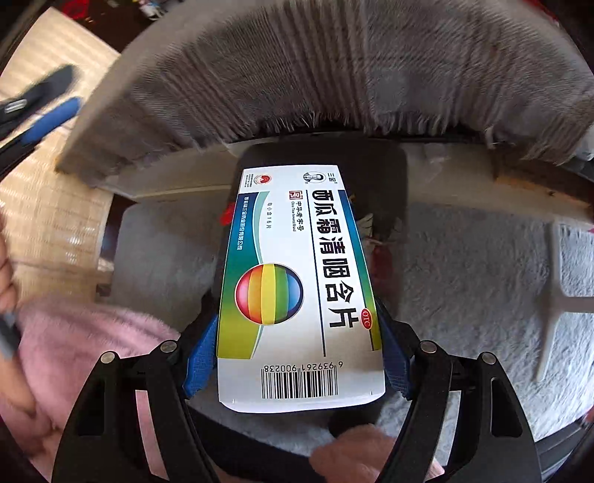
What's the camera depth reading for the dark trash bin at pixel x=386, y=174? (Unit: m)
Answer: approximately 0.199 m
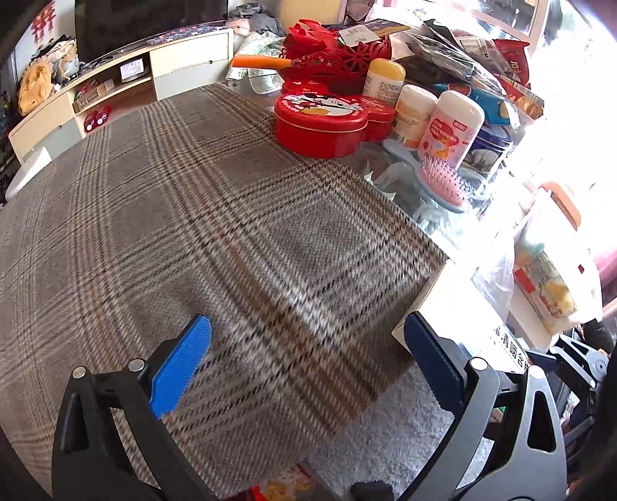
What's the camera depth reading for the plaid cloth at pixel x=193, y=193? (Unit: m)
Answer: approximately 0.189 m
